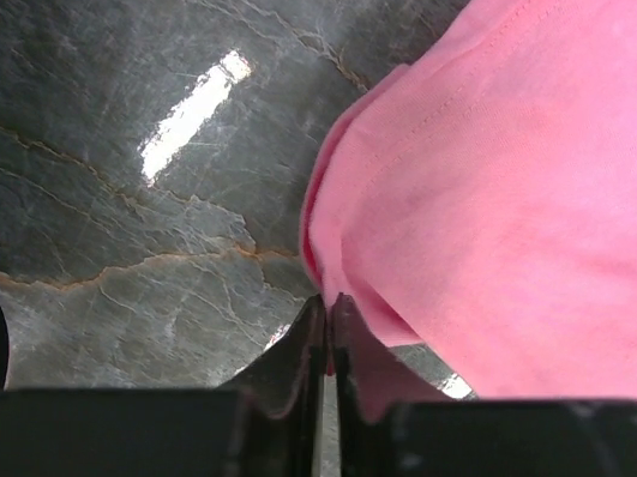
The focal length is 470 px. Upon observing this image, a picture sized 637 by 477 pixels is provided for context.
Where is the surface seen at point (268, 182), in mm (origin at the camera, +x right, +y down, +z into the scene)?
(-16, -18, 154)

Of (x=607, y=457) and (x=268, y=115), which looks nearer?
(x=607, y=457)

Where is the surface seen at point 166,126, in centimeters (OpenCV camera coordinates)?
(-4.7, -3.5, 14.7)

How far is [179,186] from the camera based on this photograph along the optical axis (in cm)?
15.2

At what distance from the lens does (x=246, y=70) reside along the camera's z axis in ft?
0.476

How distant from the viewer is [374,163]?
0.150 meters

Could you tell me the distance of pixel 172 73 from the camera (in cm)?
14.4

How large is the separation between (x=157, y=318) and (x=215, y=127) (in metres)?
0.068

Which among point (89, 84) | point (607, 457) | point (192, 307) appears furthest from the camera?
point (192, 307)

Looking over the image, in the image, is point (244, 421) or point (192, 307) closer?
point (244, 421)

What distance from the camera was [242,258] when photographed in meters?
0.160

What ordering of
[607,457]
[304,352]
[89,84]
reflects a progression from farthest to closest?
[89,84], [304,352], [607,457]

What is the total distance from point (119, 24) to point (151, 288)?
0.269 ft

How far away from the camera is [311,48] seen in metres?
0.145

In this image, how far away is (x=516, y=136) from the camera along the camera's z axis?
15.0 centimetres

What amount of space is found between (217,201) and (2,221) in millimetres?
67

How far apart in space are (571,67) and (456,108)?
0.038m

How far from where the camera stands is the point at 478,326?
0.168 metres

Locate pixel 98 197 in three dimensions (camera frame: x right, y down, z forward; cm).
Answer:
(-7.0, -1.3, 15.1)

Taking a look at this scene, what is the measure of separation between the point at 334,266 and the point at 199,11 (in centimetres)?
8.7

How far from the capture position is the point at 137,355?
0.166 m

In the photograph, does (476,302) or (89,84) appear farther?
(476,302)

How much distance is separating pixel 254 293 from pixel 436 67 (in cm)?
9.3
